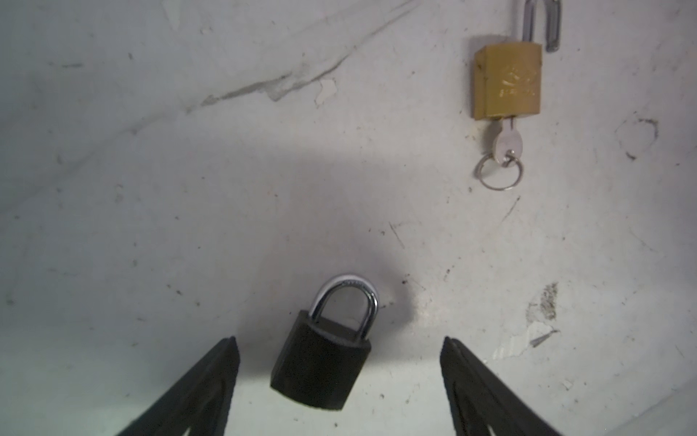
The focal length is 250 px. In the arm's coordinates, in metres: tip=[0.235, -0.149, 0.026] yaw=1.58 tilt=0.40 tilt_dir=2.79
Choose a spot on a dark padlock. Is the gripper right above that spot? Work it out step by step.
Dark padlock: at (325, 351)
Going straight down, the gripper lands at: (339, 353)
Gap right in the image ≈ -0.006 m
Gap up in the image ≈ 0.002 m
Image right, in the arm's axes = (cos(yaw), sin(yaw)) = (cos(1.58), sin(1.58)) = (-0.009, 1.000)
Image up, in the arm's axes = (-sin(yaw), cos(yaw)) = (-1.000, -0.009)
Move = gap right * image right + gap up * image up = -0.006 * (-0.009, 1.000) + 0.002 * (-1.000, -0.009) = (-0.002, -0.006) m
Target = tip + move = (0.235, -0.149) + (-0.002, -0.006) = (0.233, -0.155) m
Length of the move = sqrt((-0.002)^2 + (-0.006)^2) = 0.006 m
Lined up (within 0.02 m)? 0.006 < 0.02, so yes
